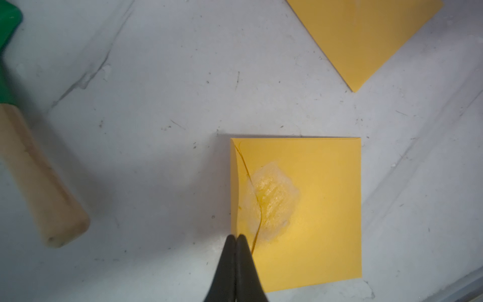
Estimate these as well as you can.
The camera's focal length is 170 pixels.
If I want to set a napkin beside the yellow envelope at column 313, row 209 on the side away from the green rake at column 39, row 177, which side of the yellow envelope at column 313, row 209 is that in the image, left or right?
Right.
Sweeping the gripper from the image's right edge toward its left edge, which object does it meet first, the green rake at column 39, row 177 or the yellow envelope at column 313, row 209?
The yellow envelope.
